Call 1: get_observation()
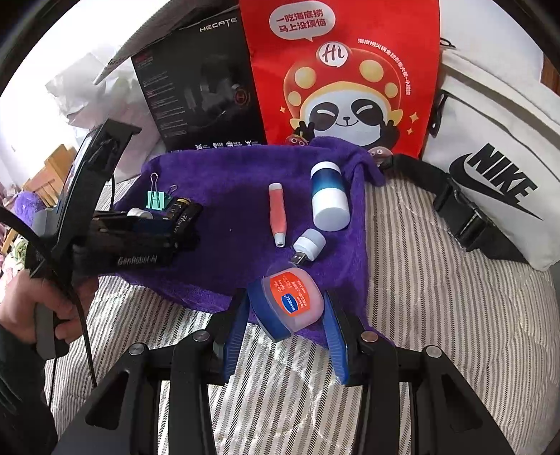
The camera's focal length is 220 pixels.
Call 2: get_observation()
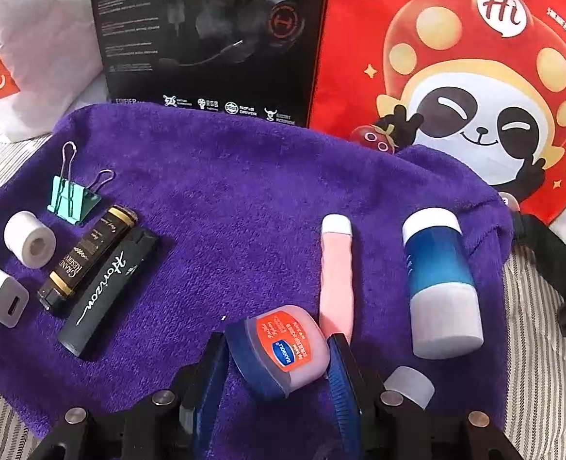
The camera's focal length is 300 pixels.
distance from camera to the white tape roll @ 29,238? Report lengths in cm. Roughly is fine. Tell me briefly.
About 13cm.
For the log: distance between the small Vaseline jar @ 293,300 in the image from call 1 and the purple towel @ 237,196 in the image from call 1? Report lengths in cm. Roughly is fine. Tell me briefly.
19cm
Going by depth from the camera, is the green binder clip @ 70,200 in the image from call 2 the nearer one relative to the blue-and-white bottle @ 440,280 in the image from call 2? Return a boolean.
false
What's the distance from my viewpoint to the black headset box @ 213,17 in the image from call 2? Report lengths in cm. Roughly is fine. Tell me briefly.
Roughly 18cm.
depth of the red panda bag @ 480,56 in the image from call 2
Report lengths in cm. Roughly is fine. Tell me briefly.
Estimated at 13cm.
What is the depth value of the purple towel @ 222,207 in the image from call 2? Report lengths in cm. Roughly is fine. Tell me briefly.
About 18cm.
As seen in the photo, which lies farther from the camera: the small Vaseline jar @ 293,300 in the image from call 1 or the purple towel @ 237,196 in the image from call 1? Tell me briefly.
It's the purple towel.
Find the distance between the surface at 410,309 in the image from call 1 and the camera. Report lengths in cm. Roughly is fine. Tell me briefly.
About 16cm.
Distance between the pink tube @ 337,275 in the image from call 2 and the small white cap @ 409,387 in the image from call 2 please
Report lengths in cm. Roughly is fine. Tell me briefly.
About 6cm.
